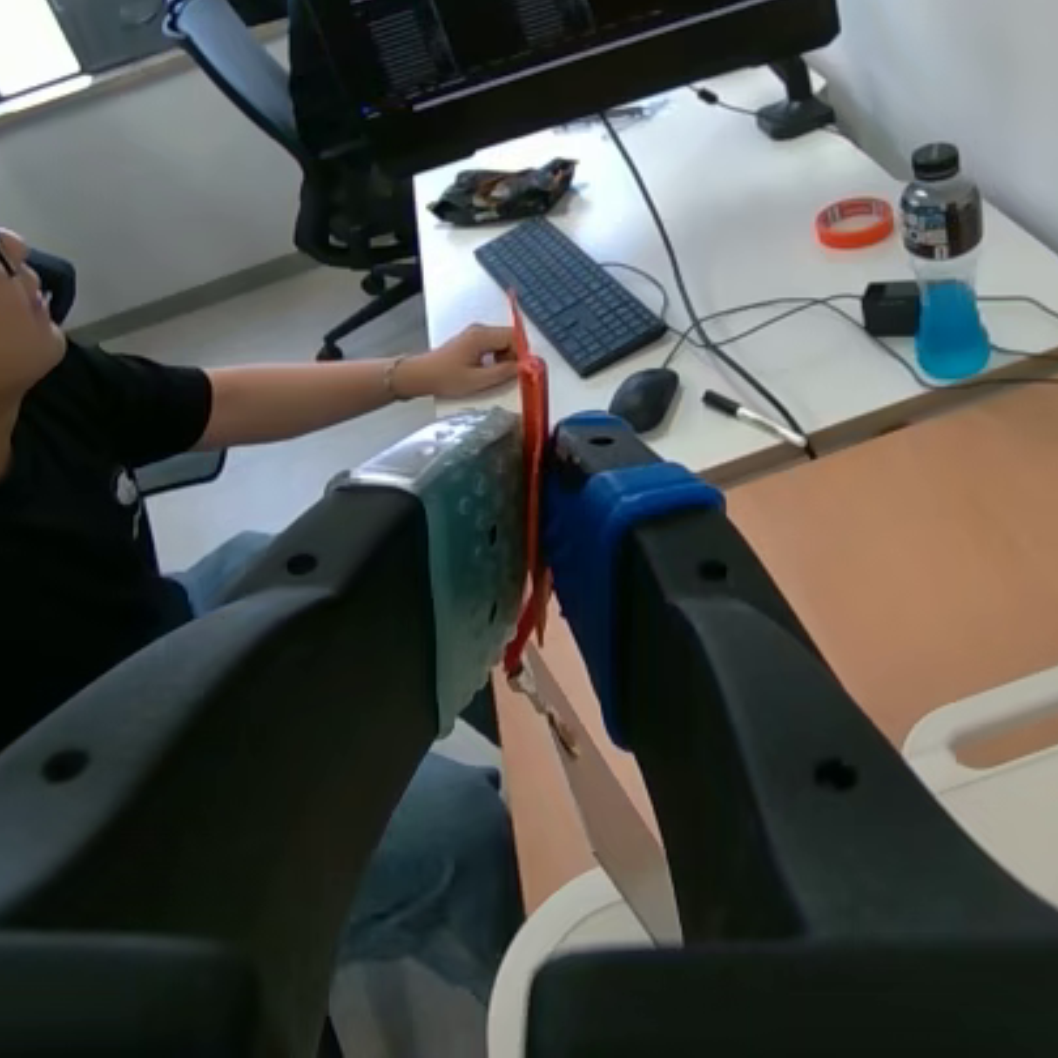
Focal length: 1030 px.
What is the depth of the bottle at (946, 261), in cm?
89.9
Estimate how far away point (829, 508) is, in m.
0.90
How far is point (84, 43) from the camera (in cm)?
298.6
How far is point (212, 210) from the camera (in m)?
3.17
